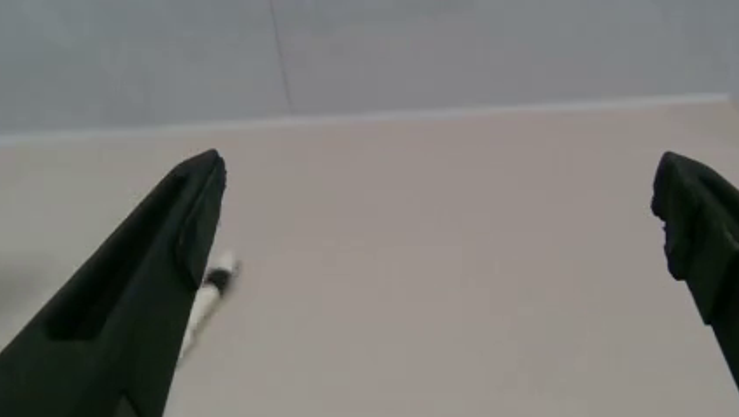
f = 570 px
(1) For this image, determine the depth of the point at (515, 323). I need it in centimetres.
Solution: 44.9 centimetres
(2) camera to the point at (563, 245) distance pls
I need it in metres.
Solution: 0.517 metres
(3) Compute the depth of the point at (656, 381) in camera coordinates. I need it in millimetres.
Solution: 391 millimetres
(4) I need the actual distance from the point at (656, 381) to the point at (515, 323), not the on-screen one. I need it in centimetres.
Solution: 10.7 centimetres
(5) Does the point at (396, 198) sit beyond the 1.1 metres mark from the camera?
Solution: nope
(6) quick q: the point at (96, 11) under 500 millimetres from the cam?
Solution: nope
